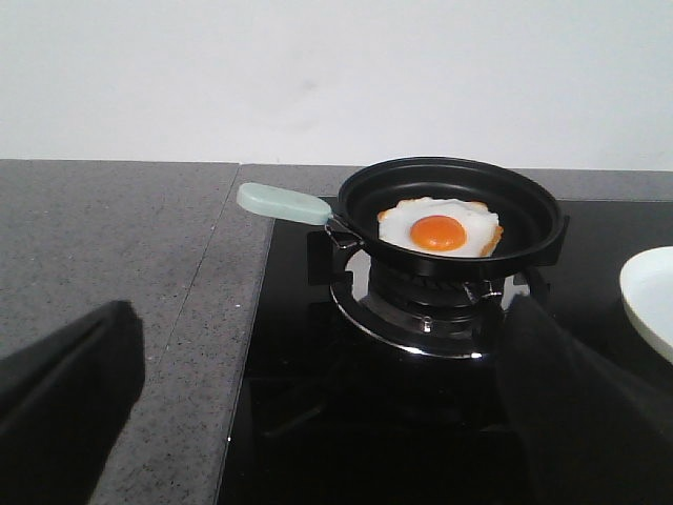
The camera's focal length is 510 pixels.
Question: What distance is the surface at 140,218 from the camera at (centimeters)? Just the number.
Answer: 54.8

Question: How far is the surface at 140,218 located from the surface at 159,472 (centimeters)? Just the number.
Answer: 31.6

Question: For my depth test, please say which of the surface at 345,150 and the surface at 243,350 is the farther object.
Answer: surface at 345,150

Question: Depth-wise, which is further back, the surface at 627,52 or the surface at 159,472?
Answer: surface at 627,52

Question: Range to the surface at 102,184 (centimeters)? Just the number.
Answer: 61.7

